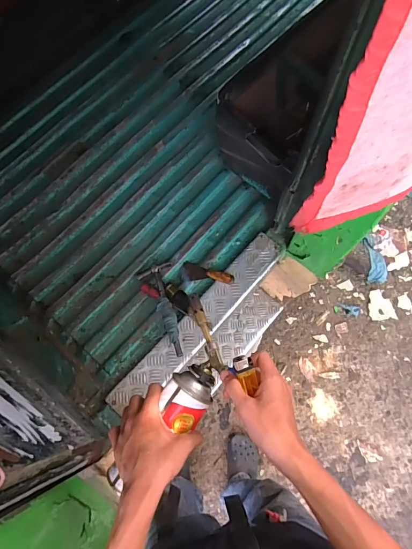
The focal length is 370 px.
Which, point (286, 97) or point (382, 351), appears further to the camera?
point (382, 351)

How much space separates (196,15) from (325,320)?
1.167 meters

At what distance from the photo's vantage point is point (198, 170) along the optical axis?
3.474ft

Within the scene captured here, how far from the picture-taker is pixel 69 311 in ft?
3.077

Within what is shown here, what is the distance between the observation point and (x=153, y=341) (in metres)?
0.917

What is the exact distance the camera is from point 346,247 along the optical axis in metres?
0.777

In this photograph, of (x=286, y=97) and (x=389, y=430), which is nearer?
(x=286, y=97)

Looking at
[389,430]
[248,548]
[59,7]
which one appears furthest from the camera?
[389,430]

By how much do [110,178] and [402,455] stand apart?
1301 millimetres

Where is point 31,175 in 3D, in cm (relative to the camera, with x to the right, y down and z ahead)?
(-50.2, -28.7, 105.4)

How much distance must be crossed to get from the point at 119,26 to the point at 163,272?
2.725 ft

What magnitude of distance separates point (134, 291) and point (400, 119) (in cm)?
72.2

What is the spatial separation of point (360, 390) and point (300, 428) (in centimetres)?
25.4

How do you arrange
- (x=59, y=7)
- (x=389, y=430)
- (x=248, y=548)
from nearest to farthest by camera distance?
1. (x=248, y=548)
2. (x=59, y=7)
3. (x=389, y=430)

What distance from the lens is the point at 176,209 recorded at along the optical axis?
1.026m

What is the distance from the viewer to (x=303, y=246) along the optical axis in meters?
0.898

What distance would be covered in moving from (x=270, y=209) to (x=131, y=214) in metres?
0.384

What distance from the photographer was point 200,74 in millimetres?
1160

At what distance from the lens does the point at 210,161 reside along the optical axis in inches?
41.82

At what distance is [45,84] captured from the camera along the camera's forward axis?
1.105m

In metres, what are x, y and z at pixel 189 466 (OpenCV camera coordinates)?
(-0.055, 0.642, 1.222)

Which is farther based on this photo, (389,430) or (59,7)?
(389,430)

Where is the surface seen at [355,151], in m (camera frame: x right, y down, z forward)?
(0.165, -0.136, 0.404)
